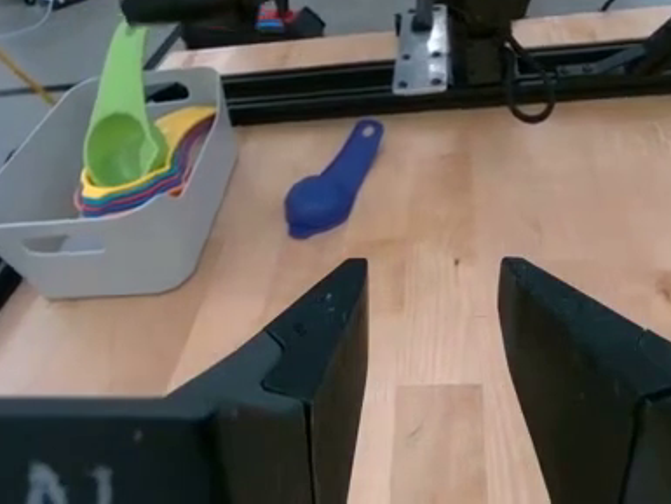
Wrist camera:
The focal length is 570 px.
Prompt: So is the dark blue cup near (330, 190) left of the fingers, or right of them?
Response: left

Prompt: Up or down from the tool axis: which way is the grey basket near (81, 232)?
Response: down

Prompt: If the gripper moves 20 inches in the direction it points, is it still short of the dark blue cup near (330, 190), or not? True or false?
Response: False.

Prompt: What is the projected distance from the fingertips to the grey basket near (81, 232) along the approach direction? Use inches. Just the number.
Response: 8.9

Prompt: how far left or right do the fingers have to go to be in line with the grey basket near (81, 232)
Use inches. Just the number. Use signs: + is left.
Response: 7.8

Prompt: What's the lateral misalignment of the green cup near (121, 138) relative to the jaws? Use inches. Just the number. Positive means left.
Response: 7.7

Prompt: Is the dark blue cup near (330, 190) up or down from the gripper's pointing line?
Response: down

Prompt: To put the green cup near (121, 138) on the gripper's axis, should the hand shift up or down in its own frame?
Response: down

